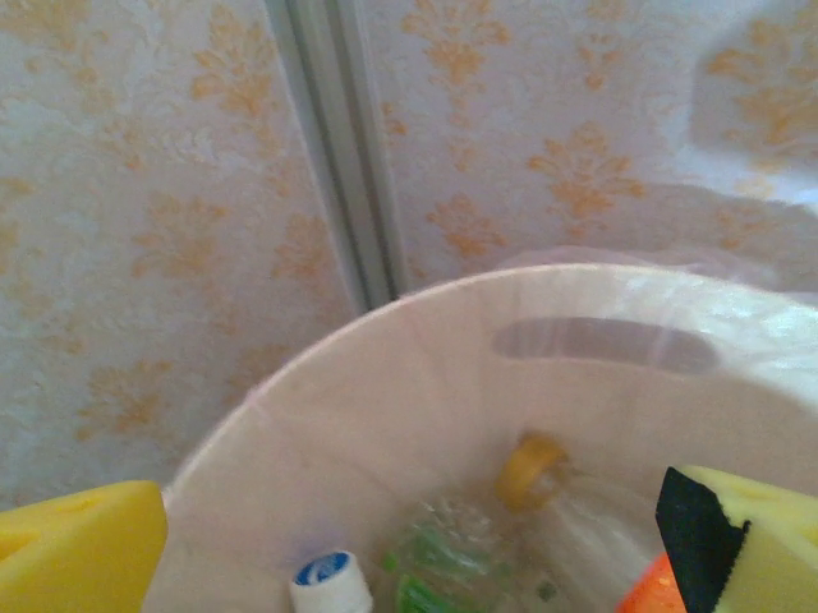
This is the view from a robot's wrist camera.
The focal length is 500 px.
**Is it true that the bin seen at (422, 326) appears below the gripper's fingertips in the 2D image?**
No.

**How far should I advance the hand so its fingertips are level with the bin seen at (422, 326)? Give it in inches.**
About 4.1 inches.

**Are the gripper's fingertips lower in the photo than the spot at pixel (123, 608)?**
No.

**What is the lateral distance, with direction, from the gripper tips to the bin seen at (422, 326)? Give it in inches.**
Right: 0.2 inches.

